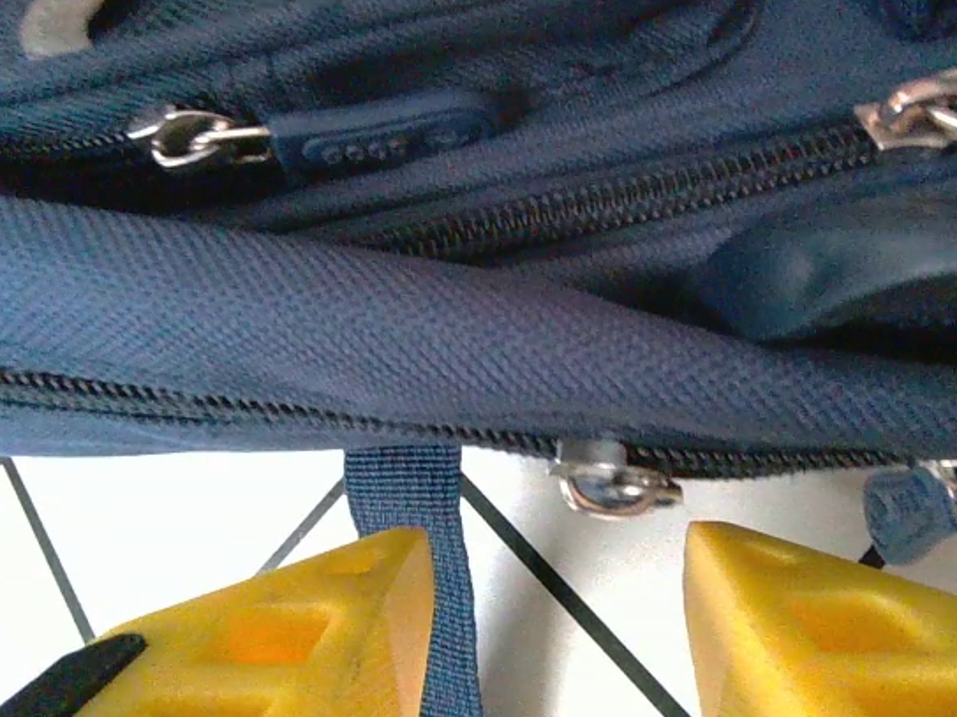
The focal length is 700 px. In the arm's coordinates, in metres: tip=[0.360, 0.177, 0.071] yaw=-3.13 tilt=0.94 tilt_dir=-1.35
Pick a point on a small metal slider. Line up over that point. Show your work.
Small metal slider: pixel (614, 485)
Spot straight below the gripper: (633, 587)
Error right in the image ≈ 0.012 m, after correcting for the viewing angle (in raw pixels, the point is left of the landing spot)
Error up in the image ≈ 0.006 m
Image right, in the arm's axes = (cos(yaw), sin(yaw)) = (cos(-3.13), sin(-3.13)) = (-1.000, -0.012)
Image up, in the arm's axes = (-sin(yaw), cos(yaw)) = (0.012, -1.000)
Move = error right × image right + error up × image up = 0.012 × (-1.000, -0.012) + 0.006 × (0.012, -1.000) = (-0.012, -0.006) m
Target = tip + move = (0.360, 0.177) + (-0.012, -0.006) = (0.348, 0.171) m
Length of the move = √((-0.012)² + (-0.006)²) = 0.013 m
Lined up to begin with (within 0.02 m)? 0.013 < 0.02, so yes
